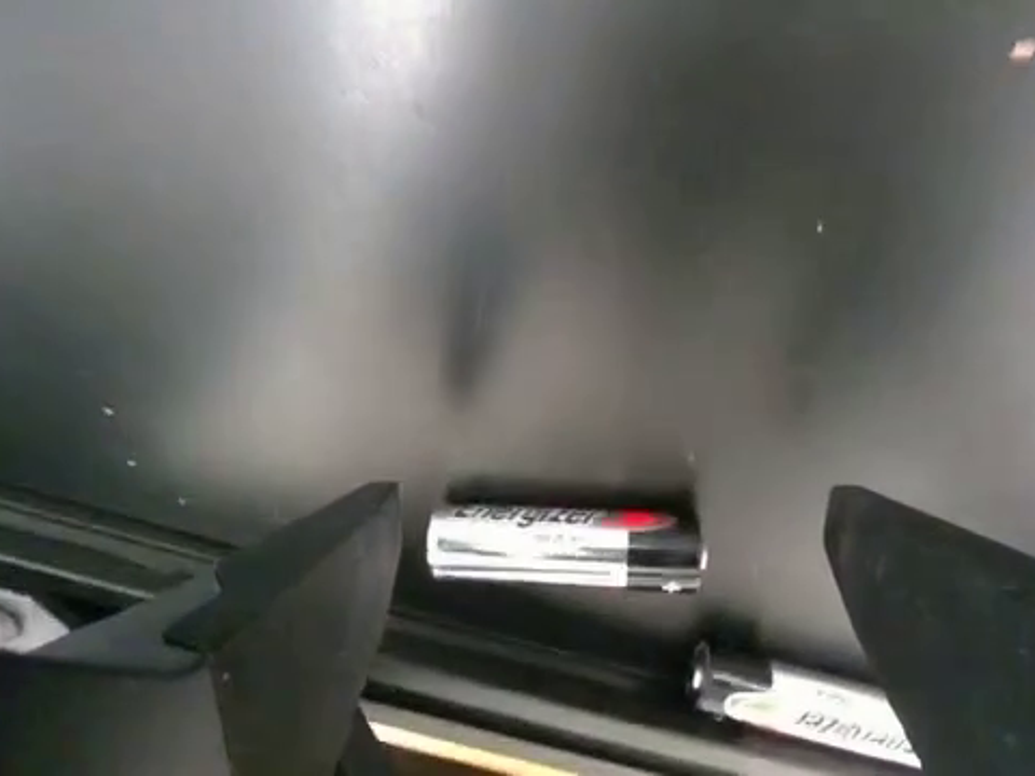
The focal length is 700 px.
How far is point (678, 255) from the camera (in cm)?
11.4
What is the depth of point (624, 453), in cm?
13.2
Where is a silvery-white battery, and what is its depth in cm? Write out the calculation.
Position in the image: (553, 546)
Edges: (427, 537), (703, 553)
Size in pixels = sqrt((703 - 427)^2 + (553 - 537)^2) = 276 px
True size ≈ 4.9 cm
Distance from the camera = focal length * true size / size in pixels = 700 * 4.9 / 276 = 12.4 cm
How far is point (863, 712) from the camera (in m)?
0.141
